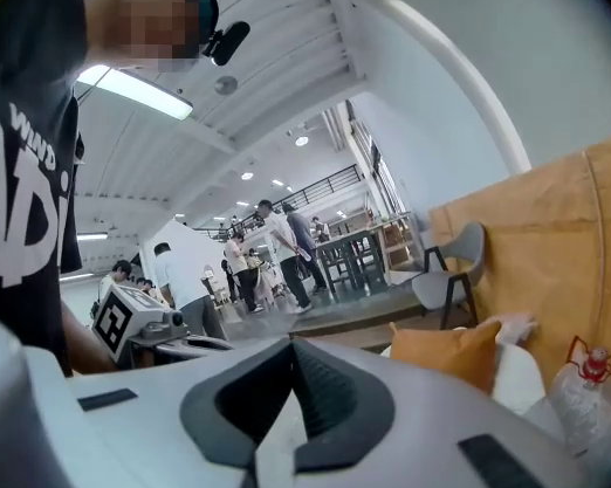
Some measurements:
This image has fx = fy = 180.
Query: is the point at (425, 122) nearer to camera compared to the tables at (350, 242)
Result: yes
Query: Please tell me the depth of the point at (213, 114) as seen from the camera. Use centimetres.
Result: 169.1cm
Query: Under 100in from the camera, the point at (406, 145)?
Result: yes
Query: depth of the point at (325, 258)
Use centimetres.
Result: 262.6cm
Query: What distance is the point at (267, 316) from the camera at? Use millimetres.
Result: 2602mm
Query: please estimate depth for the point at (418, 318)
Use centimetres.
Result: 143.7cm
